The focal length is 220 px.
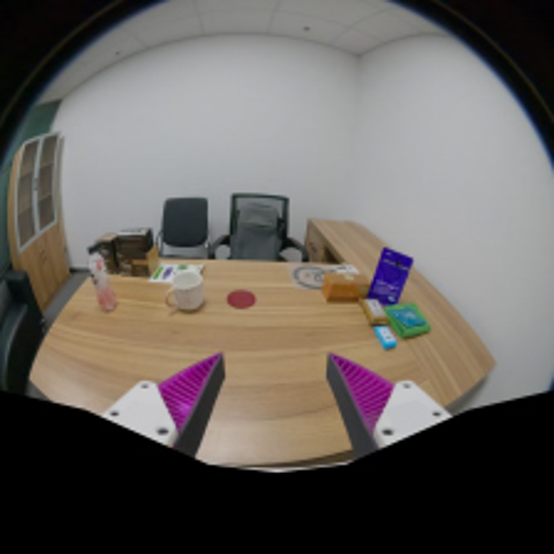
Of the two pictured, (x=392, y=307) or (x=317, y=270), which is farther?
(x=317, y=270)

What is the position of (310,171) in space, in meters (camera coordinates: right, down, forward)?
(0.292, -0.923, 1.745)

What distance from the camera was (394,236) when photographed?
1.27 meters

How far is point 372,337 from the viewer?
564mm

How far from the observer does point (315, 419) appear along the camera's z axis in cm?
34.7

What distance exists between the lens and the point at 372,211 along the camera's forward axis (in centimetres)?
150.1

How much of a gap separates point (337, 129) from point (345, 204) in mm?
729

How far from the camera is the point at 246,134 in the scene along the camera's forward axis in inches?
59.01

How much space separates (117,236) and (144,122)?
148.1cm

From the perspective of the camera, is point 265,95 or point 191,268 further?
point 265,95

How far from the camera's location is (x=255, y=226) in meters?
1.41

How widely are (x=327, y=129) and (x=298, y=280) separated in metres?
1.56

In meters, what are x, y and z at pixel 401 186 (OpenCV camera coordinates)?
(0.806, -0.580, 1.142)

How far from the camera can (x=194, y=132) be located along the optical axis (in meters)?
1.40

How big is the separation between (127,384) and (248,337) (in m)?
0.33

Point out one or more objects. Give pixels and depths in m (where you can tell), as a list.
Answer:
- small pink cup (105,300): 0.486 m
- wooden cabinet (35,218)
- plate (315,278): 0.817 m
- long wooden table (260,359): 0.473 m
- purple box (392,278): 0.680 m

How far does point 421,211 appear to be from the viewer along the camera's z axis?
1.00 meters

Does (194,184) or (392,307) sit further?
(194,184)
